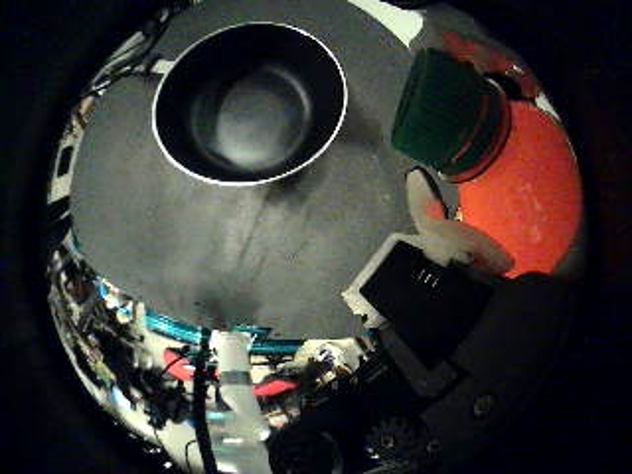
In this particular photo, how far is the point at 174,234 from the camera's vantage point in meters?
0.183

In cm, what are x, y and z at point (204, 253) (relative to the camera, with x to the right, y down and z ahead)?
(-17.2, 3.2, 21.0)

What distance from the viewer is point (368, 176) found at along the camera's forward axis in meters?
0.265

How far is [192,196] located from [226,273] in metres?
0.136

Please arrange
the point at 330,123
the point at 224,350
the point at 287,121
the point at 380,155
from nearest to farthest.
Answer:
the point at 330,123 → the point at 287,121 → the point at 380,155 → the point at 224,350

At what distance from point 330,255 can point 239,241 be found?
6.61 inches

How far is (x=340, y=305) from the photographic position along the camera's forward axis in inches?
13.95

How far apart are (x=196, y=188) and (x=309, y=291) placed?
0.275 metres

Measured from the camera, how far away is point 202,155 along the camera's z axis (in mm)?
147

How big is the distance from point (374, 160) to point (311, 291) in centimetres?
29.1

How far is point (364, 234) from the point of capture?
304 mm

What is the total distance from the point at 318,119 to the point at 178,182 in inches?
8.49

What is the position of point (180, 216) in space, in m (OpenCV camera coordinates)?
(-0.196, -0.027, 0.180)

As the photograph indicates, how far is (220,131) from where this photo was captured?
159 mm

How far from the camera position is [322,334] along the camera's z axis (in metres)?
0.376

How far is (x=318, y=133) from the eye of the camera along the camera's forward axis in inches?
6.58

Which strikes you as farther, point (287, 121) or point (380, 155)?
point (380, 155)

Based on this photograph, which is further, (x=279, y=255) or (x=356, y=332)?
(x=356, y=332)

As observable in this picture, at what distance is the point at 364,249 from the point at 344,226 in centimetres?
8.1

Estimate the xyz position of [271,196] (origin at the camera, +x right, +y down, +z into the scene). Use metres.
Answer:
(-0.061, -0.057, 0.221)

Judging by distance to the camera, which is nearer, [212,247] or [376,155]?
[212,247]

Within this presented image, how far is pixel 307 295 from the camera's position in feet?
1.007

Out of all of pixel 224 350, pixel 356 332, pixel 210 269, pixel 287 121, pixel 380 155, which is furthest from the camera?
pixel 356 332
